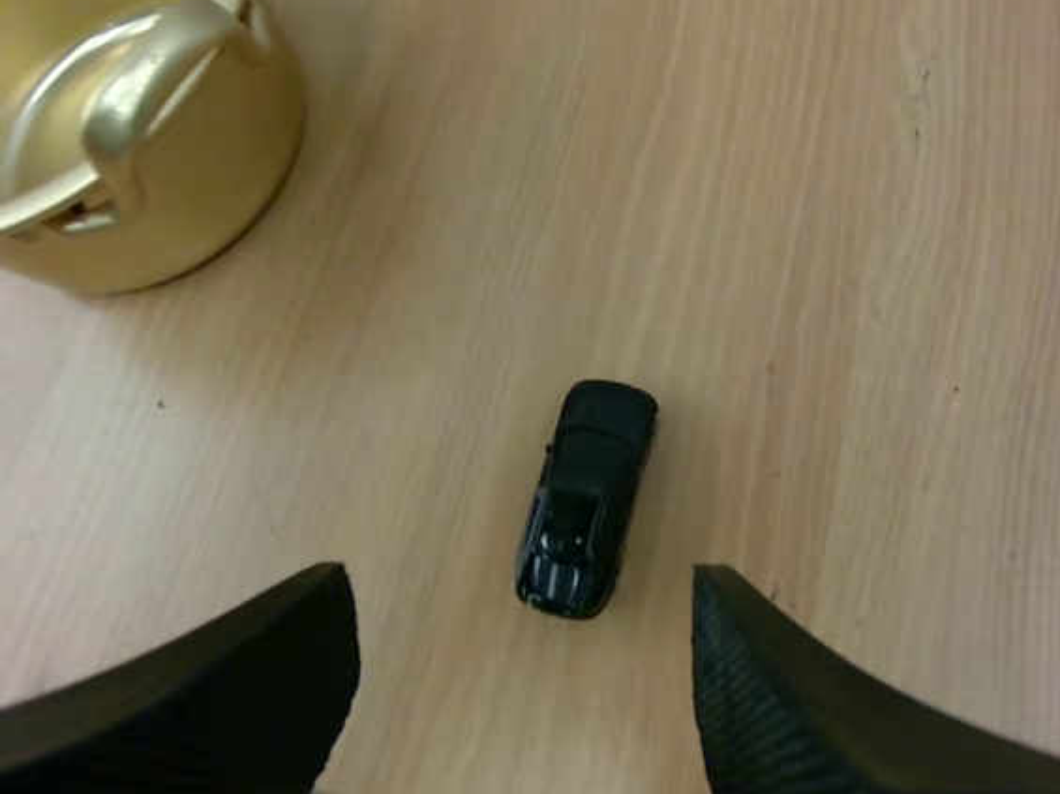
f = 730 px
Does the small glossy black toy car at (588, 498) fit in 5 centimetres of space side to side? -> Yes.
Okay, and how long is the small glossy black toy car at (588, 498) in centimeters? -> 6.6 centimetres.
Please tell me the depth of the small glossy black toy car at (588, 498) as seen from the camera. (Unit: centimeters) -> 19.4 centimetres.
